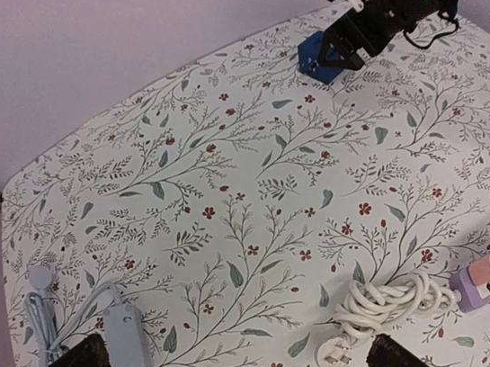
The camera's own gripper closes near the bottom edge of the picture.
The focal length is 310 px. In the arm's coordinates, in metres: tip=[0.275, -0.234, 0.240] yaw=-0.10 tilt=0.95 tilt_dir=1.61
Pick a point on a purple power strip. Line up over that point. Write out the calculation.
Purple power strip: at (478, 296)
Going straight down, the gripper lands at: (282, 354)
Gap right in the picture ≈ 0.218 m
Gap up in the picture ≈ 0.030 m
Picture right, in the arm's axes = (cos(yaw), sin(yaw)) = (cos(-0.10), sin(-0.10)) = (0.995, -0.100)
Picture up, in the arm's axes = (-sin(yaw), cos(yaw)) = (0.100, 0.995)
Move = gap right * picture right + gap up * picture up = 0.218 * (0.995, -0.100) + 0.030 * (0.100, 0.995) = (0.220, 0.008) m
Goal = tip + move = (0.275, -0.234) + (0.220, 0.008) = (0.495, -0.226) m
Distance to move = sqrt(0.220^2 + 0.008^2) = 0.220 m
Lined up to begin with (within 0.02 m)? 0.220 >= 0.02, so no
